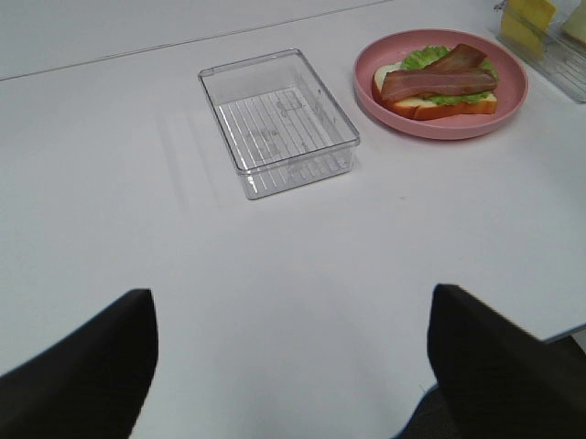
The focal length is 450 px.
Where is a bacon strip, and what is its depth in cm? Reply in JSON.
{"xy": [401, 84], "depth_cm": 54.1}
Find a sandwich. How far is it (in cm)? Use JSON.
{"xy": [438, 82], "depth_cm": 54.1}
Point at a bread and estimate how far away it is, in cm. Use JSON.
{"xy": [417, 109], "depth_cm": 53.2}
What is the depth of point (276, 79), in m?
0.593
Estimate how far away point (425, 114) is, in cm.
53.7
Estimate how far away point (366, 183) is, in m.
0.488
